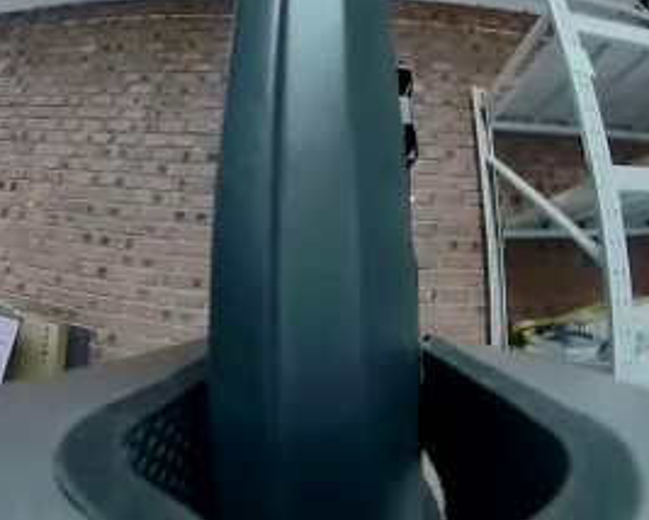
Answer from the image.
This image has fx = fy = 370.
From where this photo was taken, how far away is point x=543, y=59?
83.8 cm
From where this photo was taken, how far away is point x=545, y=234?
122.2 cm
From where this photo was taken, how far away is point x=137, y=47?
138.6 cm
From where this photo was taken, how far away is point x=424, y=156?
131.1 cm
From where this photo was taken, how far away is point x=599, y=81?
89.9 cm
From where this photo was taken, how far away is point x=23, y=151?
134.2 cm
